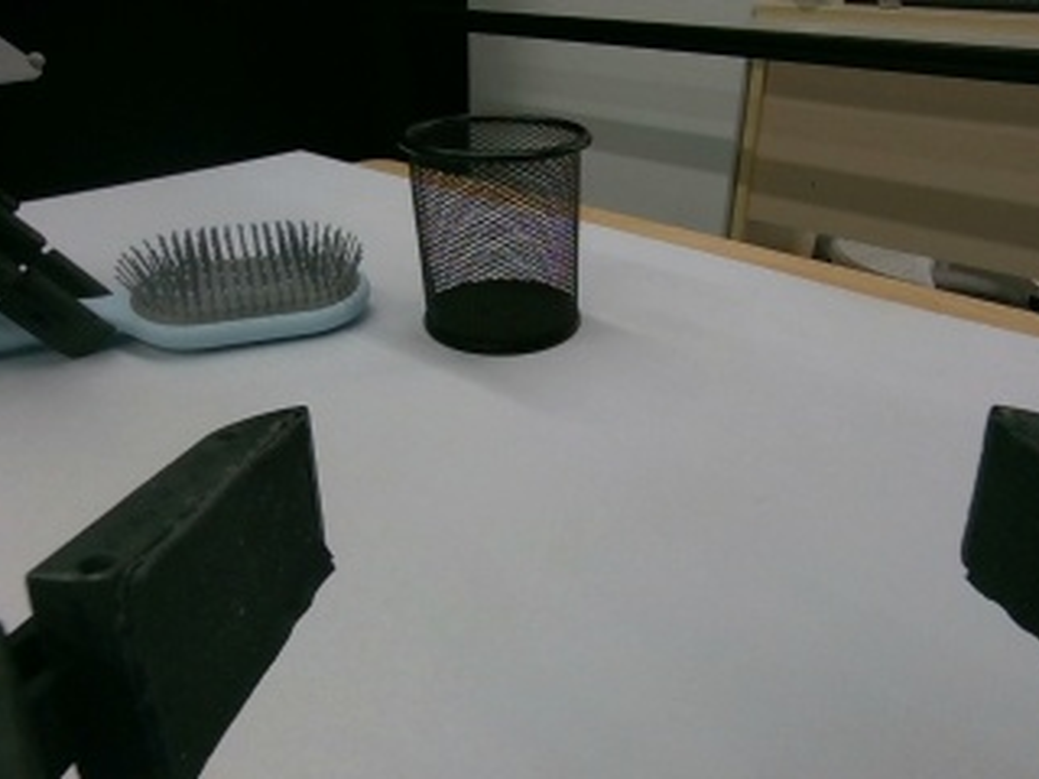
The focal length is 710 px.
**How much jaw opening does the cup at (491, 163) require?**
~0.073 m

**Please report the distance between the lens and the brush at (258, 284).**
~0.355 m

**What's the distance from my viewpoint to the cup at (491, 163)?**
~0.297 m

